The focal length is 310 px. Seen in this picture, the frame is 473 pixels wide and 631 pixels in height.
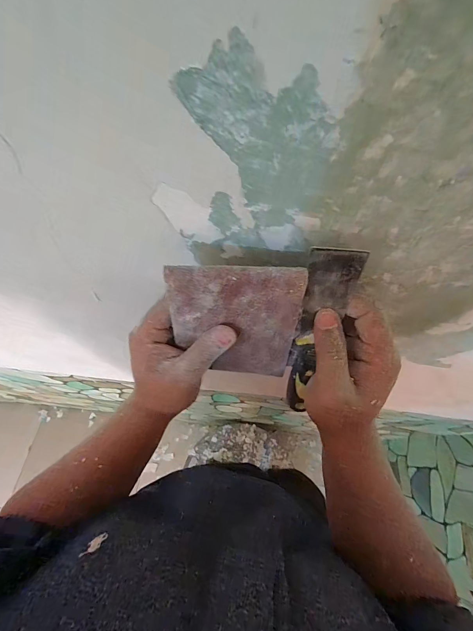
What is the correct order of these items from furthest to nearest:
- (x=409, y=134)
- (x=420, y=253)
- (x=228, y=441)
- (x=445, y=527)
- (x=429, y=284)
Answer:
(x=228, y=441)
(x=445, y=527)
(x=429, y=284)
(x=420, y=253)
(x=409, y=134)

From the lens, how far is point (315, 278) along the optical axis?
221 millimetres

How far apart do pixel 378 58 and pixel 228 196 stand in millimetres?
102

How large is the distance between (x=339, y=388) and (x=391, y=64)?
0.184 metres

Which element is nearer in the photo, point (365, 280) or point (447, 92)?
point (447, 92)

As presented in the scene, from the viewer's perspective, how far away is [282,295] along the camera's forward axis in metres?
0.224

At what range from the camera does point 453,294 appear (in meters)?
0.268

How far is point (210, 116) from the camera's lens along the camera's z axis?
0.504 feet

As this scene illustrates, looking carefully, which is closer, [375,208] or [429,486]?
[375,208]

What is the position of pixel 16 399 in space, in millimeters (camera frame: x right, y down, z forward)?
(-1088, 416, 1512)

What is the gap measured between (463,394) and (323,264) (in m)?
0.615

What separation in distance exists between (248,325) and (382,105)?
0.525 ft

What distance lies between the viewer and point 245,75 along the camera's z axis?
0.136m

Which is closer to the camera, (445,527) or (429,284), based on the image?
(429,284)

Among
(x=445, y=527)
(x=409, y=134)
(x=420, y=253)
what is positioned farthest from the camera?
(x=445, y=527)

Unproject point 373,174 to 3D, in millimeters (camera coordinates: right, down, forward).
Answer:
(77, -78, 172)

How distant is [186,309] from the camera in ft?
0.765

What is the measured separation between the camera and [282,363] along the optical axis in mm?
276

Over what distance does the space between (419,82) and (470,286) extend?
187 mm

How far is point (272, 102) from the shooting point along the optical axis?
143mm

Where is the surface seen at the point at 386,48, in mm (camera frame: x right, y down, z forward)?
(58, -104, 121)

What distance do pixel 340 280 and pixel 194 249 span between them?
117 mm

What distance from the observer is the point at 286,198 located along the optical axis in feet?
0.637
